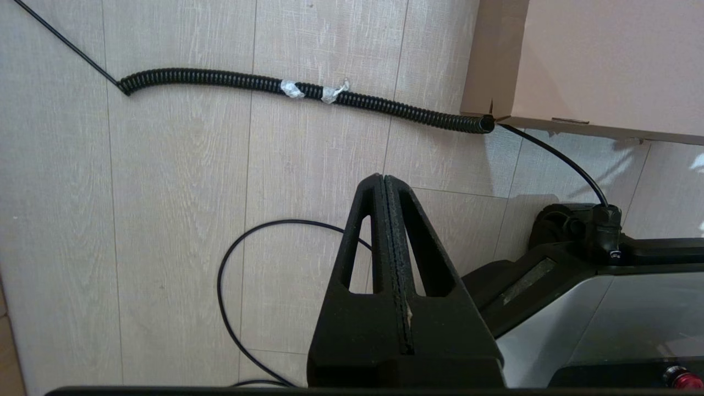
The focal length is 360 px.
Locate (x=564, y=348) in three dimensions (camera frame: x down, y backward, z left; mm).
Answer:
(132, -321, -192)

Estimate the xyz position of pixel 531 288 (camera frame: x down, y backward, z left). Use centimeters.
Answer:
(7.9, -33.0, -16.6)

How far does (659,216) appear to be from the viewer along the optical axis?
0.544 metres

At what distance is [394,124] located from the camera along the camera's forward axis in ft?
1.681

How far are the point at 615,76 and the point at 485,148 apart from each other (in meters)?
0.192

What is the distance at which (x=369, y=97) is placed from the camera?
49.0 centimetres

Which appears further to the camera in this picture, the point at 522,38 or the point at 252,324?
the point at 252,324

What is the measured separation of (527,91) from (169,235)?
52.8 cm

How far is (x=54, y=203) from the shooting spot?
0.548m

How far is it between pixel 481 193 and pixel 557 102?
205 mm

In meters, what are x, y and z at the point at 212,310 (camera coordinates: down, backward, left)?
(0.178, -0.589, 0.232)

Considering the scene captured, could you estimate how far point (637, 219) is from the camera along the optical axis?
545mm

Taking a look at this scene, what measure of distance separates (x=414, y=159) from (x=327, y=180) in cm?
13.2

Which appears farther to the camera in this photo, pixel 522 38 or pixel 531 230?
pixel 531 230

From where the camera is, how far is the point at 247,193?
53.8cm

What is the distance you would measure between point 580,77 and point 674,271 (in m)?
0.194

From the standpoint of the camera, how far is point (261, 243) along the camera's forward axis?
1.830ft

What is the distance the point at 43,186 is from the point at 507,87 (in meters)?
0.665

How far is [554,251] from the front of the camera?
340mm

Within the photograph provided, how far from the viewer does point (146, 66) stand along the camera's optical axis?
1.627ft

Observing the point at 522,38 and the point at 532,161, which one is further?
the point at 532,161
